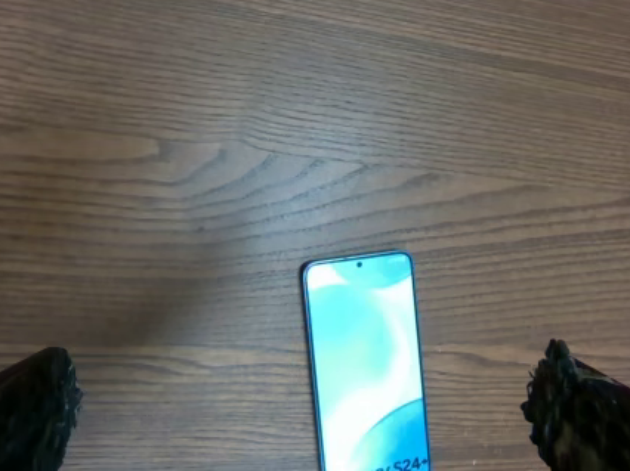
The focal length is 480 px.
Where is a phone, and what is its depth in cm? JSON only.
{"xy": [360, 291], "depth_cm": 30.9}
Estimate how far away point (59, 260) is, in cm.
27.2
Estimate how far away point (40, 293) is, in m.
0.269
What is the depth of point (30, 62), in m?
0.269
